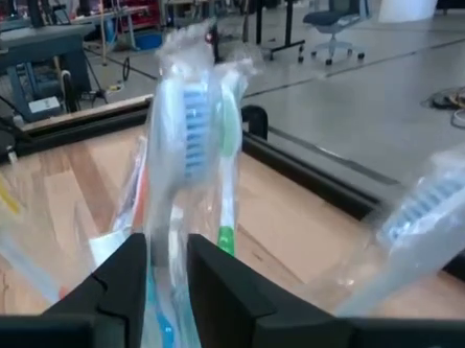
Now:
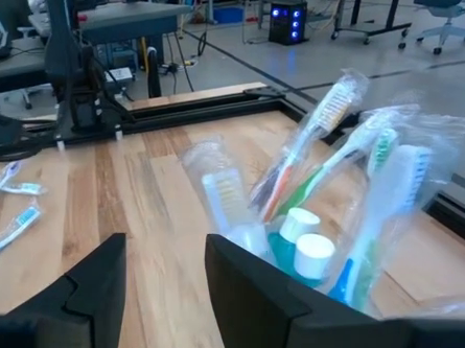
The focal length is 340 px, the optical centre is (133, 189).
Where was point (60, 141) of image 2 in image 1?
out of view
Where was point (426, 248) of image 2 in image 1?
[319, 231]
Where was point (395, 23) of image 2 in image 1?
[292, 40]
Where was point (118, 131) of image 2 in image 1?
[11, 152]
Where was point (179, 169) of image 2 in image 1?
[73, 185]
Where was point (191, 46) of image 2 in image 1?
[116, 72]
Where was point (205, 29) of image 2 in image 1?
[127, 55]
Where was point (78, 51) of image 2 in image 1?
out of view
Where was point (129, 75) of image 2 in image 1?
[56, 104]
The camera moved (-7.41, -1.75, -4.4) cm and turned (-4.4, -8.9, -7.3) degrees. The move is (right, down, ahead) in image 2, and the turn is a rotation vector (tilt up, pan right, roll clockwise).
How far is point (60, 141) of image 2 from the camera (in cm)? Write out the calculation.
In image 1: out of view, so can't triangulate
Estimated depth: about 60.8 cm
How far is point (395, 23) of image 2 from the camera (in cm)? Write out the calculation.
In image 1: (292, 40)
Lens distortion: small
Corrected for the turn = (292, 40) rotated by (4.4, 8.9, 7.3) degrees = (393, 19)
Disparity in y = 19 - 23 = -4 px, too small to triangulate
Estimated depth: about 412.0 cm
